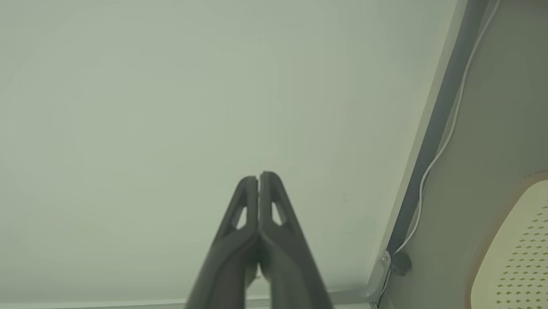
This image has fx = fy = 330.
Operator: Not the pixel distance, the real one: how far is the spot at pixel [536, 58] from the spot at pixel [279, 12]? No need to be exact. Reply in plain English.
Robot: The spot at pixel [536, 58] and the spot at pixel [279, 12] sit about 46 cm from each other.
Operator: i need the depth for the spot at pixel [279, 12]
No need to be exact. Reply in plain English.
Robot: The camera depth at the spot at pixel [279, 12] is 65 cm.
Operator: Depth reading at the spot at pixel [443, 259]? No need to be exact. Reply in plain English.
Robot: The spot at pixel [443, 259] has a depth from the camera of 83 cm.
Operator: What's the camera depth reading for the spot at pixel [183, 290]? No need to be exact. Reply in plain English.
Robot: In this image, the depth of the spot at pixel [183, 290] is roughly 97 cm.
Operator: Work out whether the spot at pixel [528, 303] or the spot at pixel [57, 179] is the more distant one. Reply in plain English.
Robot: Comparing the spot at pixel [57, 179] and the spot at pixel [528, 303], the more distant object is the spot at pixel [57, 179].
